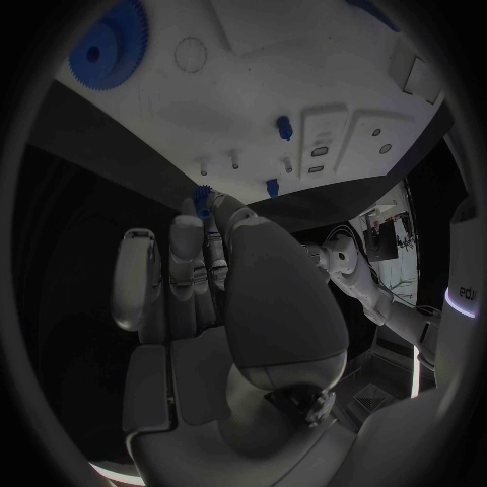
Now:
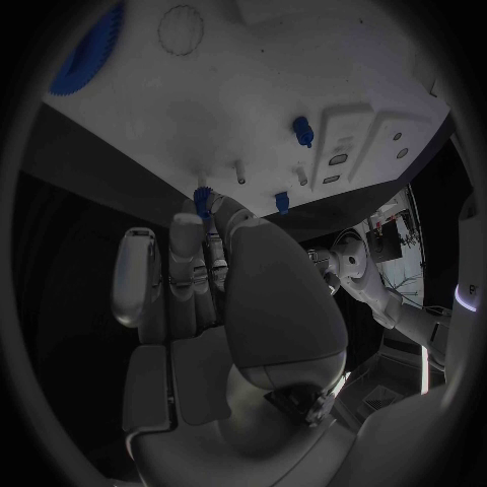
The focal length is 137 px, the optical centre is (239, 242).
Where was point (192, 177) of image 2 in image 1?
[196, 162]
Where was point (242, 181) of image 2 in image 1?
[236, 166]
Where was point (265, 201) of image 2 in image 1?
[257, 186]
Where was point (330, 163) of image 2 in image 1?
[312, 155]
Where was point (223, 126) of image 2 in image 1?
[221, 123]
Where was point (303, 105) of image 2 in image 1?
[284, 107]
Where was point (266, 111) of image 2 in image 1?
[254, 112]
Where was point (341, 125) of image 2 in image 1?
[318, 122]
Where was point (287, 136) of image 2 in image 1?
[272, 131]
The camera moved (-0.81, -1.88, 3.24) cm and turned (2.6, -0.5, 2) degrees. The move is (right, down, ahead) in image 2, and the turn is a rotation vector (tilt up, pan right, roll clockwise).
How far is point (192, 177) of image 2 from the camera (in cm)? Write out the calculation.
In image 1: (196, 162)
Lens distortion: too large to triangulate
Estimated depth ≈ 13.5 cm
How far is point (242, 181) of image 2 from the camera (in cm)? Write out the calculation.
In image 1: (236, 166)
Lens distortion: too large to triangulate
Estimated depth ≈ 13.5 cm
